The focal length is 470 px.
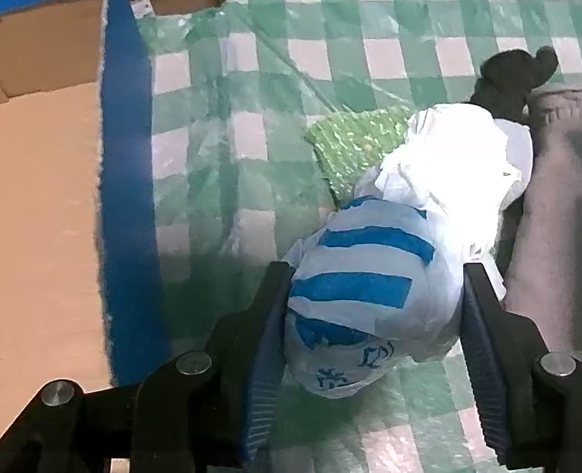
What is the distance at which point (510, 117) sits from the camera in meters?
0.299

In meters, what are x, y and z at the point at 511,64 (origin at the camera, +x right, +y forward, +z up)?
(0.161, 0.301, 0.124)

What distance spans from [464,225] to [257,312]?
57 mm

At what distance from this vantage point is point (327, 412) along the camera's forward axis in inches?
9.80

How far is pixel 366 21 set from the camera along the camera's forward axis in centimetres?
33.7

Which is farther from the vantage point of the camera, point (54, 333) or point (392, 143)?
point (392, 143)

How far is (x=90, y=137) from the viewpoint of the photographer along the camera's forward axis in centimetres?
31.0

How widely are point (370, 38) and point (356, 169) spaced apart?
121 mm

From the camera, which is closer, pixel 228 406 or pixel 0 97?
pixel 228 406

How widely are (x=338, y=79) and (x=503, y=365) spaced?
28.6cm

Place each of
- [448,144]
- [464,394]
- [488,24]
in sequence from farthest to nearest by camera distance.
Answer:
1. [488,24]
2. [464,394]
3. [448,144]

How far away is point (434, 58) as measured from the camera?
1.113ft

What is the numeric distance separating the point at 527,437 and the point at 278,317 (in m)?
0.058

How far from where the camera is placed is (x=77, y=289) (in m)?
0.276

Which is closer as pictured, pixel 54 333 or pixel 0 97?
pixel 54 333

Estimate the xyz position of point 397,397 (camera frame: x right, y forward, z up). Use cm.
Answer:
(5.7, 25.7, -9.4)

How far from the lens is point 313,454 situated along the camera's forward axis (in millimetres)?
239

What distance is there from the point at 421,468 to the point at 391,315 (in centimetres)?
19.1

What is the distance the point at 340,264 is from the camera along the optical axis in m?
0.103

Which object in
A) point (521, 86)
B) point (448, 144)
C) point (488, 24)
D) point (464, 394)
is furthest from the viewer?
point (488, 24)

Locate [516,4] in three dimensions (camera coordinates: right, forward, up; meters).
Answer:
(0.196, 0.343, 0.201)

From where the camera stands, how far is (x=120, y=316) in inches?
6.92

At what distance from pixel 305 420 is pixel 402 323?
170 mm
